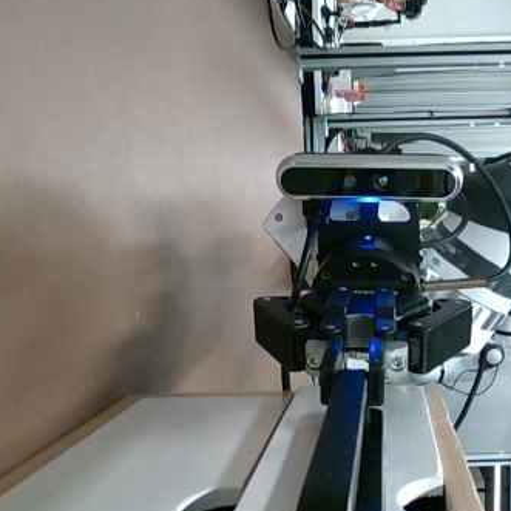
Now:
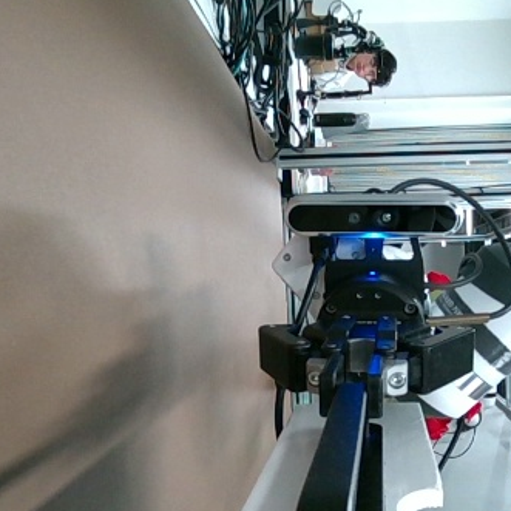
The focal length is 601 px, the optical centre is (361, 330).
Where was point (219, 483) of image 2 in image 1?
[228, 339]
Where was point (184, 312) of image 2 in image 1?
[190, 139]
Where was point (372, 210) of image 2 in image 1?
moved
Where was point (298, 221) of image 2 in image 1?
moved
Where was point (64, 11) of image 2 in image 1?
out of view
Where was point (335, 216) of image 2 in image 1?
moved
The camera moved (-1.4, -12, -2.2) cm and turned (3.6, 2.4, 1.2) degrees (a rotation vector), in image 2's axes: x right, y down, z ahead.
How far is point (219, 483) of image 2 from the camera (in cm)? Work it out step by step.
In image 1: (228, 339)
Lens distortion: small
Corrected for the turn = (228, 339) rotated by (-3.6, -2.4, -1.2) degrees = (201, 380)
Shift in y = 380 - 483 = -103 px
Pixels from centre = 380 - 330 = 50 px
Depth = (focal length * move down - pixels from centre * move ahead) / shift = (601 * (-12) - 50 * (-2.2)) / (-103) = (-7212 - (-110)) / (-103) = -7102 / (-103) = 69.0 cm
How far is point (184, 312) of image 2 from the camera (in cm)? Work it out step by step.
In image 1: (190, 139)
Lens distortion: small
Corrected for the turn = (190, 139) rotated by (-3.6, -2.4, -1.2) degrees = (162, 181)
Shift in y = 181 - 312 = -131 px
Pixels from centre = 181 - 330 = -149 px
Depth = (focal length * move down - pixels from centre * move ahead) / shift = (601 * (-12) - (-149) * (-2.2)) / (-131) = (-7212 - 327.8) / (-131) = -7539.8 / (-131) = 57.6 cm
